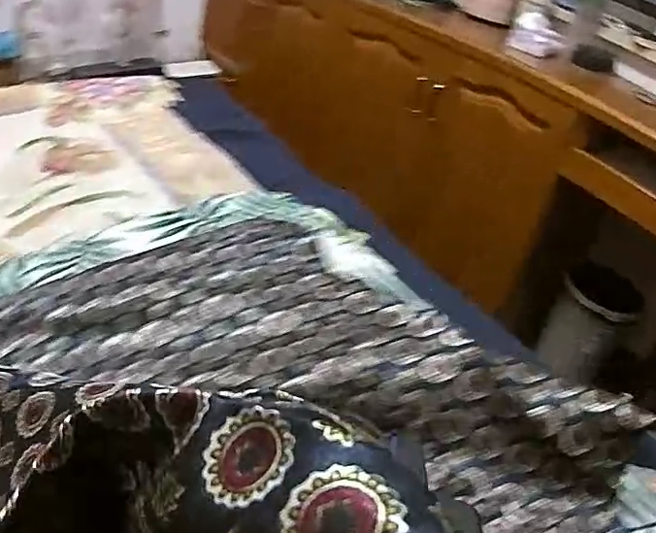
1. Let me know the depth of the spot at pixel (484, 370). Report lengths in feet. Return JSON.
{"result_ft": 0.9}
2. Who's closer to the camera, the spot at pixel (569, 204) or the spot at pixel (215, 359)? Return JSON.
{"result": "spot at pixel (215, 359)"}
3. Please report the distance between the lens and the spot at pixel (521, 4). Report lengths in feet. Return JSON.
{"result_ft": 4.7}
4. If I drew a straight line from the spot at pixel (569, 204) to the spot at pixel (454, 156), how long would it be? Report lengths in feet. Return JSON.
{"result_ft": 1.0}
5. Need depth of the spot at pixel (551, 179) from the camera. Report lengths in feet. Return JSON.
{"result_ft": 4.0}
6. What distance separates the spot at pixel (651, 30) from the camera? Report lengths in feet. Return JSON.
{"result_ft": 4.4}
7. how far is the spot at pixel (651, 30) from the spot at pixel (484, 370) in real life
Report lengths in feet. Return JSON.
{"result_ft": 4.8}
